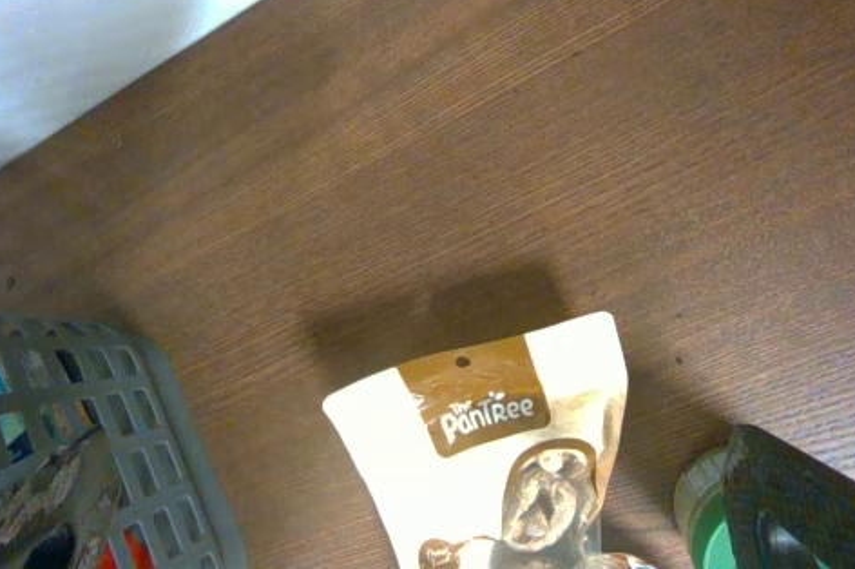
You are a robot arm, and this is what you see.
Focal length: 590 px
- Looking at this frame, how far are the fingertips from the green-lidded jar?
A) 15.4 centimetres B) 39.5 centimetres C) 9.6 centimetres D) 24.7 centimetres
- D
